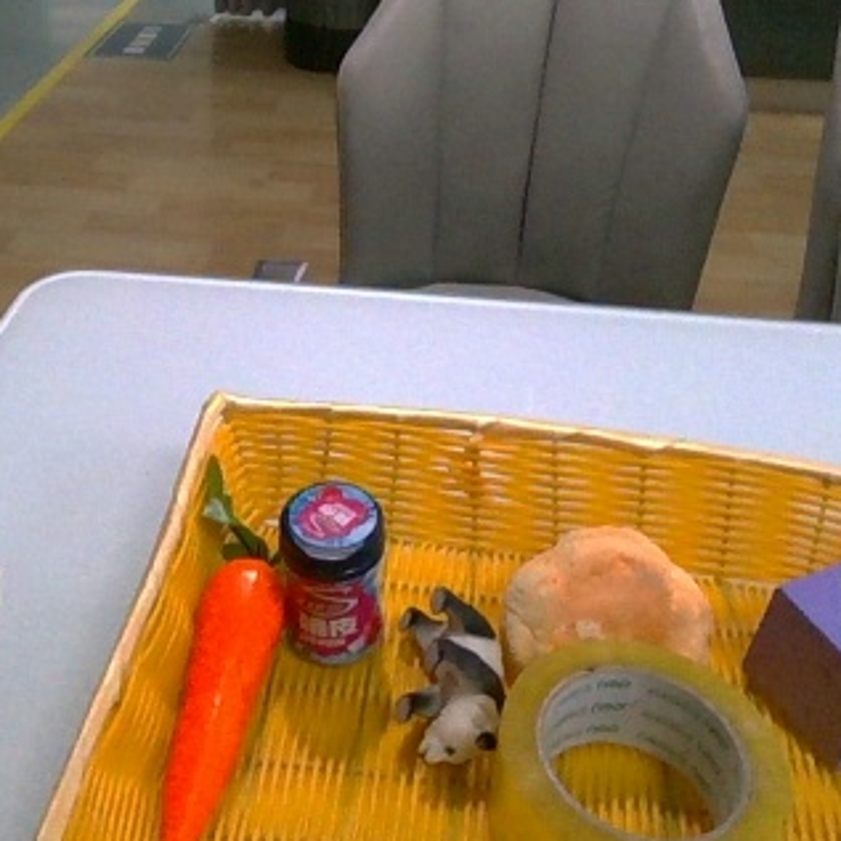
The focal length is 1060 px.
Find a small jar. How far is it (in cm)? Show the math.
Position in the image: (330, 523)
Endpoints: (331, 481), (331, 664)
Span in the image = 664 - 481 = 183 px
Actual span: about 8.7 cm
Distance from the camera = focal length * actual span / span in the image = 1060 * 8.7 / 183 = 50.4 cm
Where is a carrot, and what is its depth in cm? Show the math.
Position in the image: (242, 608)
Endpoints: (186, 663), (267, 675)
Span in the image = sqrt((267 - 186)^2 + (675 - 663)^2) = 82 px
Actual span: about 3.6 cm
Distance from the camera = focal length * actual span / span in the image = 1060 * 3.6 / 82 = 46.5 cm
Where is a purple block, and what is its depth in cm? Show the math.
Position in the image: (802, 675)
Endpoints: (787, 581), (821, 758)
Span in the image = sqrt((821 - 787)^2 + (758 - 581)^2) = 180 px
Actual span: about 7.8 cm
Distance from the camera = focal length * actual span / span in the image = 1060 * 7.8 / 180 = 45.9 cm
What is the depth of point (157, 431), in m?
0.69
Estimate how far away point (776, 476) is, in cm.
54.1
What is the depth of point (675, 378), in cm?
74.0
